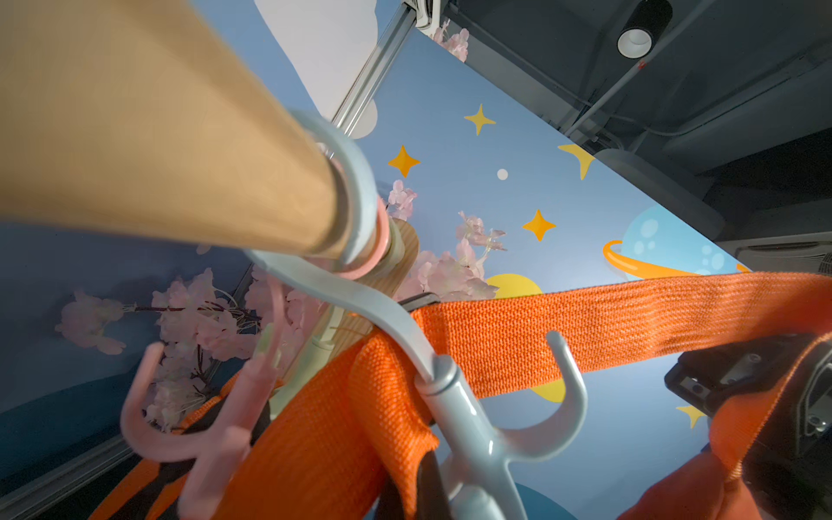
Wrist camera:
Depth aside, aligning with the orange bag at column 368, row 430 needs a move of 1.2 cm left and 1.7 cm up.
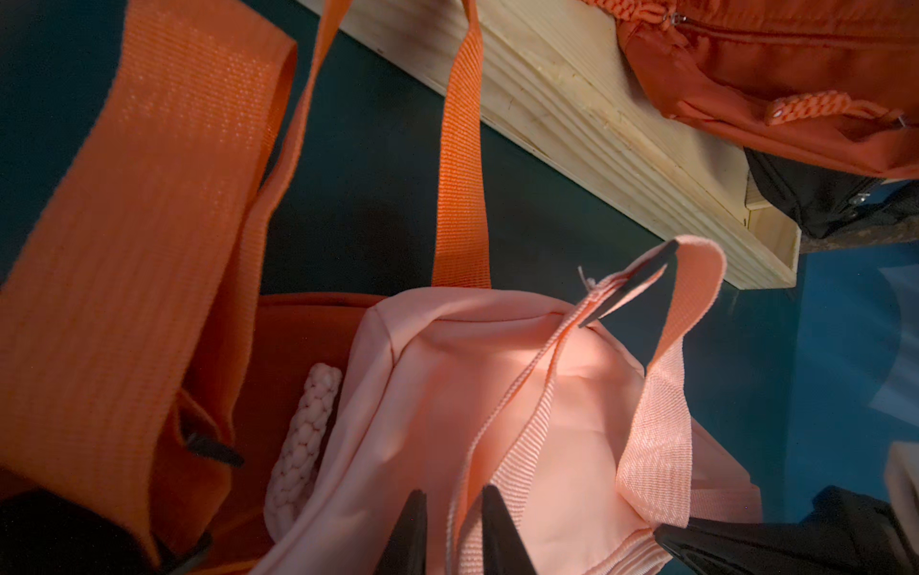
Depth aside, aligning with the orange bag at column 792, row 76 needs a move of 22.7 cm right and 12.0 cm up.
